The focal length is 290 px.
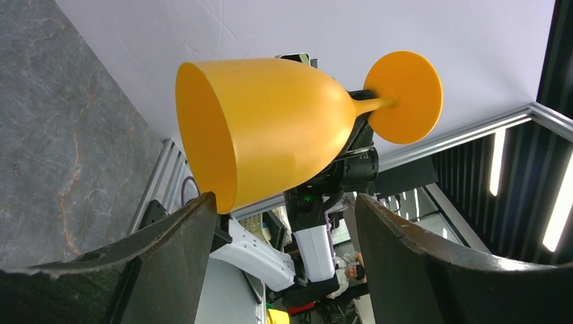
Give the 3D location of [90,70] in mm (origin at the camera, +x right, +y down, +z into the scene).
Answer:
(-358, -165, 515)

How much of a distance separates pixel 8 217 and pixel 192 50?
0.423m

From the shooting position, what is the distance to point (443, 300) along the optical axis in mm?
64

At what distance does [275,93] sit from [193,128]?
0.055 m

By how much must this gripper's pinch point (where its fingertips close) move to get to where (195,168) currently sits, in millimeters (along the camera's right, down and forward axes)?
(-54, -15, 22)

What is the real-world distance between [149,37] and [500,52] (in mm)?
780

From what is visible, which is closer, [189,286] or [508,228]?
[189,286]

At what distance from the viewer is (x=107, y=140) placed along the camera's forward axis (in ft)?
1.625

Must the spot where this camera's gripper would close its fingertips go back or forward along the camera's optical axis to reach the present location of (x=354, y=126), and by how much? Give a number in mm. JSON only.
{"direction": "forward", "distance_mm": 125}

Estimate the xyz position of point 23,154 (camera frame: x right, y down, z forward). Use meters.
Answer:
(-0.318, -0.010, 0.344)

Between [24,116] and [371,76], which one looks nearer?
[371,76]

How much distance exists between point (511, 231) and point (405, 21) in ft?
11.282

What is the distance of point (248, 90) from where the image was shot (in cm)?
12.8

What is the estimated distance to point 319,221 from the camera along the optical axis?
1.517ft

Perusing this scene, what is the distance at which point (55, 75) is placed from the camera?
1.413 feet

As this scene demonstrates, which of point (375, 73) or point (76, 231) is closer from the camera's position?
point (375, 73)

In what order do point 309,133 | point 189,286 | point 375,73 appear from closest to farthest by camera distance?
1. point 189,286
2. point 309,133
3. point 375,73

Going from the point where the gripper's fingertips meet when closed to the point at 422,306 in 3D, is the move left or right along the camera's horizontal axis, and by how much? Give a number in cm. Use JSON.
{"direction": "right", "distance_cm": 3.5}

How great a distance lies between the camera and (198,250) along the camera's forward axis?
0.115 metres

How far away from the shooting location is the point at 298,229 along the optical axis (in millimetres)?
468

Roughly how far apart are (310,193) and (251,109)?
318mm

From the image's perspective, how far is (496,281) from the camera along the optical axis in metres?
0.048

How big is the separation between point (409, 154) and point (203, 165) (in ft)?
2.476

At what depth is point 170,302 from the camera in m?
0.088

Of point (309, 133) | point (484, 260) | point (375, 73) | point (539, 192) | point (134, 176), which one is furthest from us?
point (539, 192)

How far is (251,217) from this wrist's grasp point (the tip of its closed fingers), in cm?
81.2

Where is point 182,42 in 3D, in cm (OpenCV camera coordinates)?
(-22.0, -24.4, 58.7)
